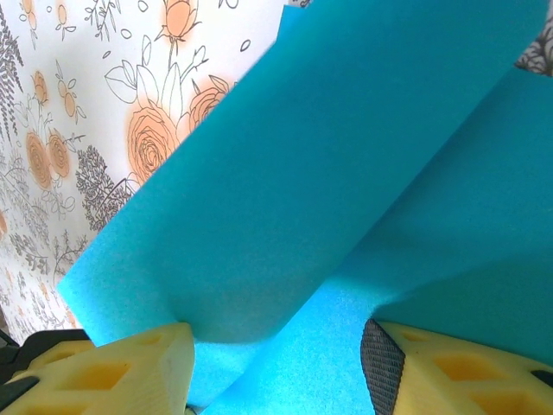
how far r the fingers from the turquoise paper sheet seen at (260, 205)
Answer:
approximately 1.6 inches
